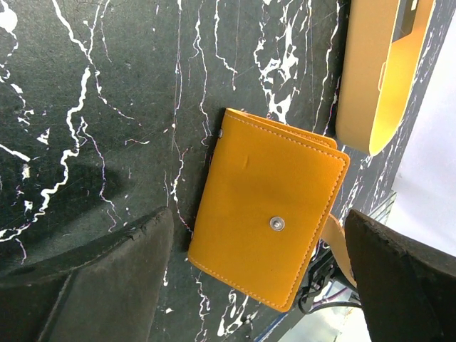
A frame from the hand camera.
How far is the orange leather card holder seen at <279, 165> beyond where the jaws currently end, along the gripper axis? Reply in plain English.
Only counting the approach direction, the orange leather card holder seen at <279, 165> is forward of the fingertip plane by 3.5 centimeters.
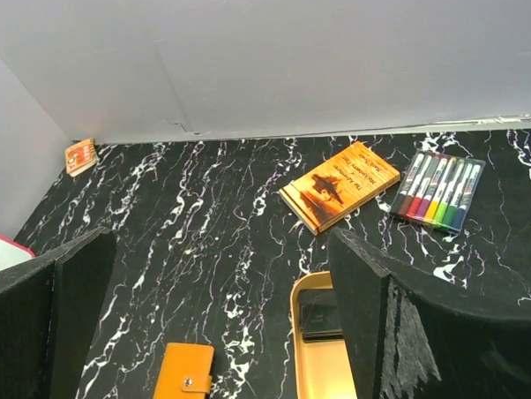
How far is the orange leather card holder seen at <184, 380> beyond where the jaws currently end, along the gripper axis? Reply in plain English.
Only counting the approach direction, the orange leather card holder seen at <184, 380> is forward of the fingertip plane by 5.3 centimeters.
